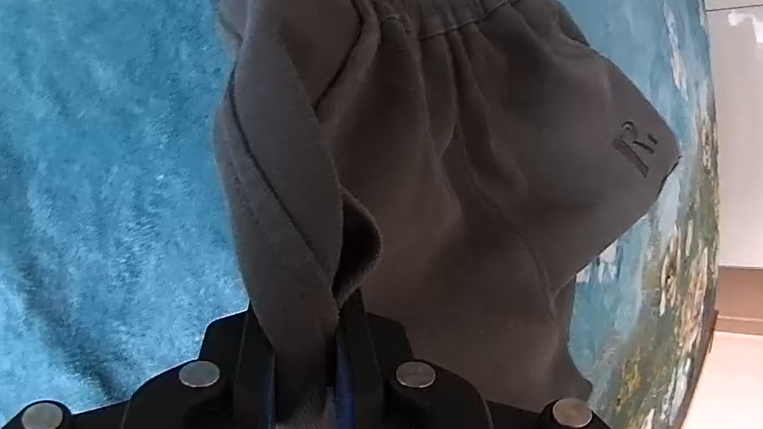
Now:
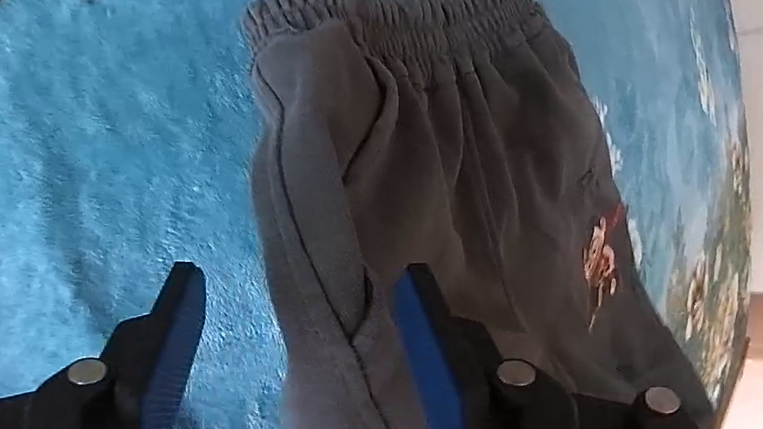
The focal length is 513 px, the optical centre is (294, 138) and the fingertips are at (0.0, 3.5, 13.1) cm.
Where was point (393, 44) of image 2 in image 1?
out of view
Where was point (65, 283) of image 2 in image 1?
[16, 293]
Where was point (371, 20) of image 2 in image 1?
out of view
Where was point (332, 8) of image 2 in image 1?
out of view
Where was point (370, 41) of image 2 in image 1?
out of view
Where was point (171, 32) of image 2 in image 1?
[130, 0]
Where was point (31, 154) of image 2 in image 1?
out of view
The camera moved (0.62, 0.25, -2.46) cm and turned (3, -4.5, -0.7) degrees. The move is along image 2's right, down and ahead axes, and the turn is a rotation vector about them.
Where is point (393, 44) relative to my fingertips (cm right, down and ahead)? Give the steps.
Same point in image 1: out of view, so can't triangulate
Depth by eye: about 26.0 cm
Right of the camera: about 5.1 cm
Down from the camera: about -4.9 cm
From the fingertips = (right, down, depth) - fingertips = (5.1, -4.9, 26.0) - (0.0, 3.5, 13.1) = (5.1, -8.4, 12.9) cm
Between the fingers? no
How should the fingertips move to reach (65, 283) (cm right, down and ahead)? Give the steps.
Same point in image 1: (16, 293)
Lens distortion: too large to triangulate
Depth by eye: about 16.9 cm
Right of the camera: about -8.4 cm
Down from the camera: about 5.3 cm
From the fingertips = (right, down, depth) - fingertips = (-8.4, 5.3, 16.9) - (0.0, 3.5, 13.1) = (-8.4, 1.8, 3.8) cm
Between the fingers? no
